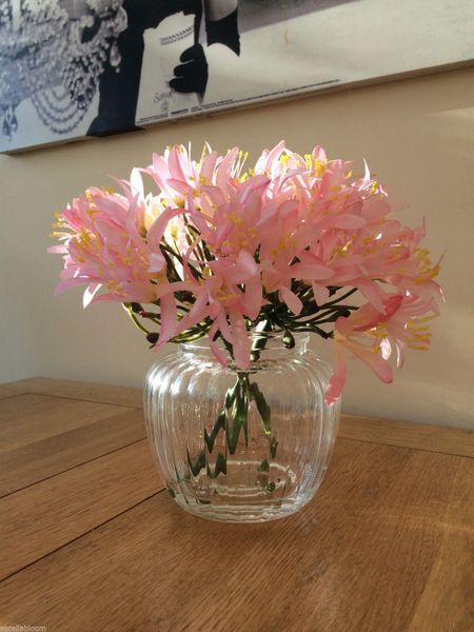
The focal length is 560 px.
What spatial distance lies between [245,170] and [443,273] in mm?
422

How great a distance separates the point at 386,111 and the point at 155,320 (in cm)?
65

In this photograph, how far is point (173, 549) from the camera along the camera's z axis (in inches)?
19.6

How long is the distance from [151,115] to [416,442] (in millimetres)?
813

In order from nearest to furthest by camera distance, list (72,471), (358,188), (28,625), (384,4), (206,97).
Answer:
(28,625)
(358,188)
(72,471)
(384,4)
(206,97)

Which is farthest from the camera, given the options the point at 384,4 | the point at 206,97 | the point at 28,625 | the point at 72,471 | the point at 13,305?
the point at 13,305

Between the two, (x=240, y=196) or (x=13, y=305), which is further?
(x=13, y=305)

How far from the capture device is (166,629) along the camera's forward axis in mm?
382

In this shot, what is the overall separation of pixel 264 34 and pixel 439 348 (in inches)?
25.0

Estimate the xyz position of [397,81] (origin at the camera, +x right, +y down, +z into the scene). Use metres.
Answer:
(0.27, -0.39, 0.93)

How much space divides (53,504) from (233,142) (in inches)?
29.9

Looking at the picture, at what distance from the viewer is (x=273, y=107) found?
3.42 feet

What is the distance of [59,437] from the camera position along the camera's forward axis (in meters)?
0.86

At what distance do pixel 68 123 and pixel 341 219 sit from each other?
105 cm

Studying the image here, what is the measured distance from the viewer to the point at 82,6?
1.24m

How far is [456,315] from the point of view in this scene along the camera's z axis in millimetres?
926

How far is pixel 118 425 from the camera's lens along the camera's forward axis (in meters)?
0.92

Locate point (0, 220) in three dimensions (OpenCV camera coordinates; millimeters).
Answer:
(-638, -257, 1505)

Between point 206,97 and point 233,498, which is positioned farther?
point 206,97

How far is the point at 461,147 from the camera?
893 millimetres

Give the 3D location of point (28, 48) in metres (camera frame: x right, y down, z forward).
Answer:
(-0.50, -0.64, 1.34)

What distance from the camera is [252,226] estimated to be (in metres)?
0.42
